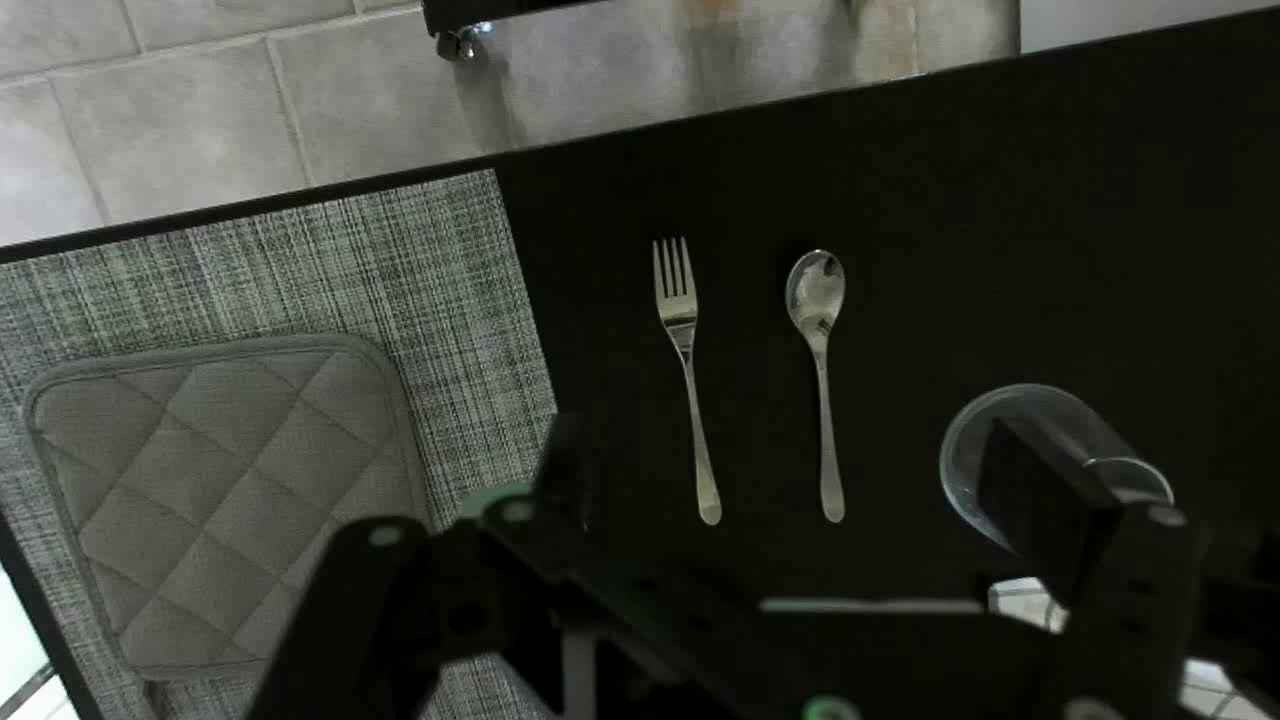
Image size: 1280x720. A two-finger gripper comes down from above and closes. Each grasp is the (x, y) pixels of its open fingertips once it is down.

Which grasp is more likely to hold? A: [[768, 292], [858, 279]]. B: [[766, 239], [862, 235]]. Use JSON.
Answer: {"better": "A", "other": "slips"}

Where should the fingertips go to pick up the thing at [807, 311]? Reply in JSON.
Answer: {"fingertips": [[771, 291], [856, 285]]}

